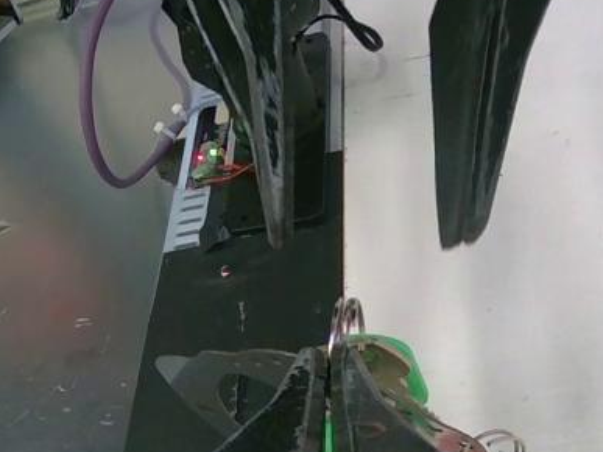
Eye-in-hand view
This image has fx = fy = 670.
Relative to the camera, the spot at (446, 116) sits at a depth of 5.8 inches.
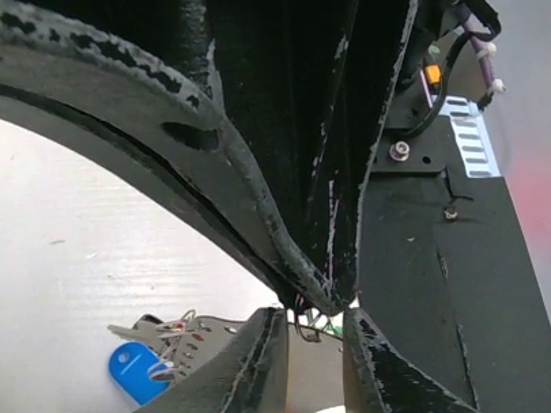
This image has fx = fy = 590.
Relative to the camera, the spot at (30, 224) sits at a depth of 13.1 inches.
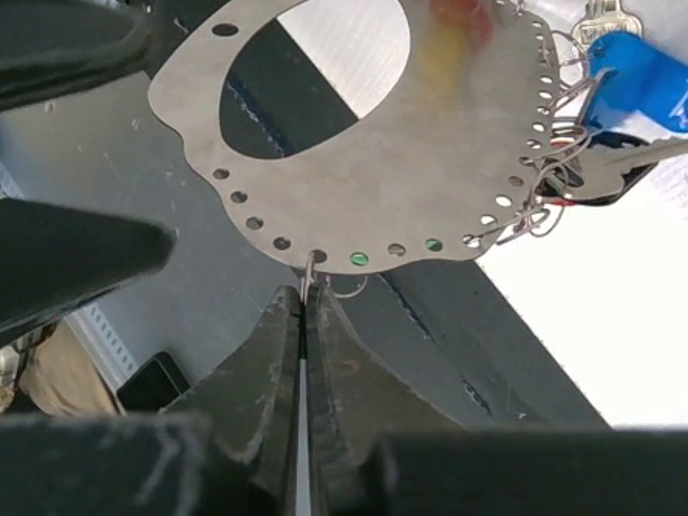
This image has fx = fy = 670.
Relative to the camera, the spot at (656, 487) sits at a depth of 1.3 inches.
